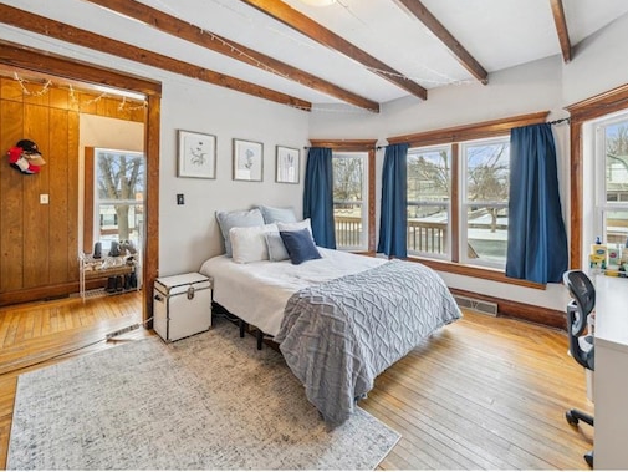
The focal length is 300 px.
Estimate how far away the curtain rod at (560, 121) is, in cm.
289.1
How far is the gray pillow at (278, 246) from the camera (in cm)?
314.3
